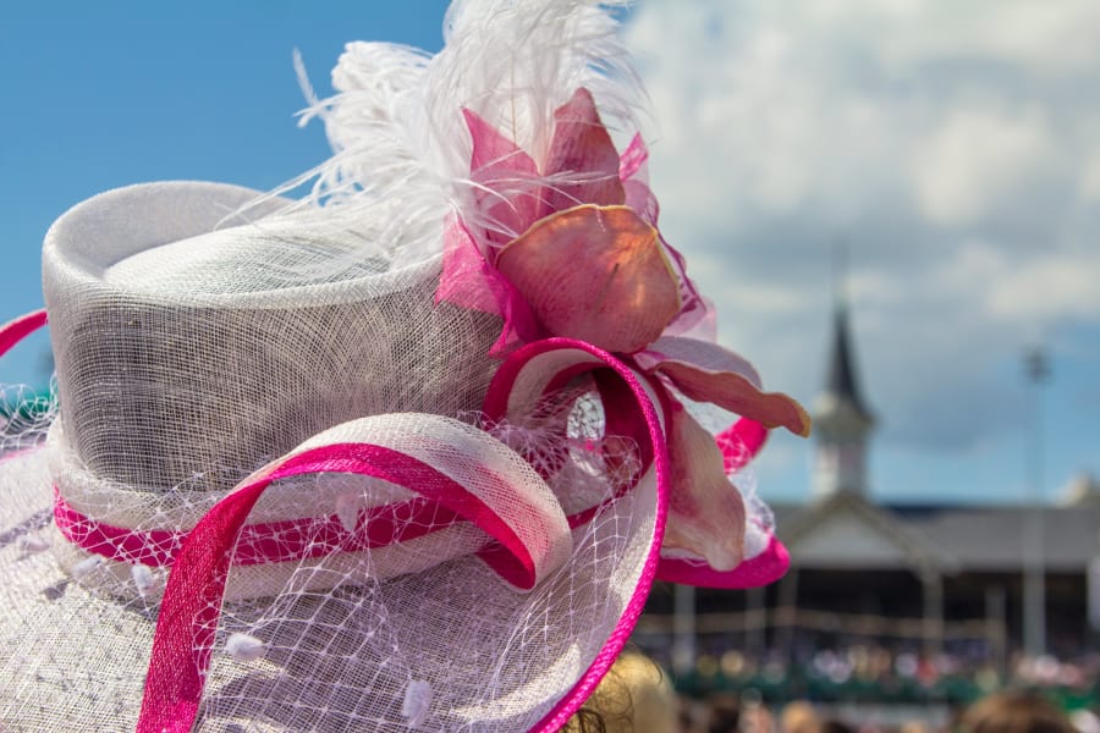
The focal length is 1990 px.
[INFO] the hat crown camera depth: 30.2 inches
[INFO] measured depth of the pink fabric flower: 31.1 inches
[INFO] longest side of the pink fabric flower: 8.4 inches
